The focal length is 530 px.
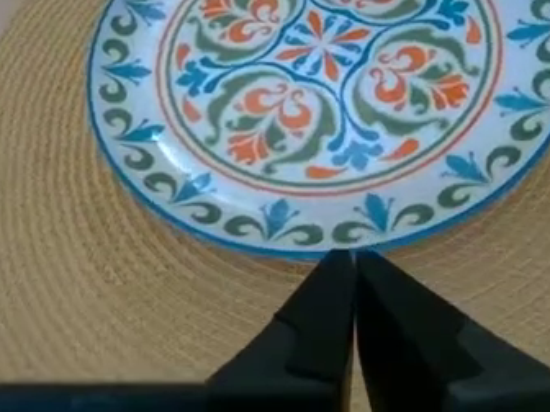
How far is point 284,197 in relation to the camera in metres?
0.21

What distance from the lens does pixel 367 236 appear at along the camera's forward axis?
0.19 metres

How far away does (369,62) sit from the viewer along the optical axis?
0.754ft

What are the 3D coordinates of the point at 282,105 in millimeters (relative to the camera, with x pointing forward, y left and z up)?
(229, -4, 43)

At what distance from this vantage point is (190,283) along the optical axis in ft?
0.68

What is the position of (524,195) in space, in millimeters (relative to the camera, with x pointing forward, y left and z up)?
(195, -94, 4)

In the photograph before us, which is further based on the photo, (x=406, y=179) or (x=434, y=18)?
(x=434, y=18)

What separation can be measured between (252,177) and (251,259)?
33 mm

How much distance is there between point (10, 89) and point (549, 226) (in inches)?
10.02

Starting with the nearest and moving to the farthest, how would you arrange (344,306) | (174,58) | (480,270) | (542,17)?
(344,306) → (480,270) → (542,17) → (174,58)

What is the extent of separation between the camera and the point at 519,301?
17.9 centimetres

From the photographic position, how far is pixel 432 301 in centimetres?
7.8

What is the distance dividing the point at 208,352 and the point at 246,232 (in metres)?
0.04

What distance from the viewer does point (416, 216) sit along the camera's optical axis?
0.19 m

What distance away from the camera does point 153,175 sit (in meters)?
0.22

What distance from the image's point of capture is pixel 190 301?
0.669 ft

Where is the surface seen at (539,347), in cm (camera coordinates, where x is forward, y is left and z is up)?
(17.2, -8.8, -4.7)

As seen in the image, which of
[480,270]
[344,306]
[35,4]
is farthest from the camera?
[35,4]

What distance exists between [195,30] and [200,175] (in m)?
0.08

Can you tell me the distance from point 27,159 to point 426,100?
18.0cm

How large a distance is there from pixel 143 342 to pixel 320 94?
12.2 cm

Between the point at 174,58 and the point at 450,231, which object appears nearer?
the point at 450,231

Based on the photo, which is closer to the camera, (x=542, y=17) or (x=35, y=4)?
(x=542, y=17)
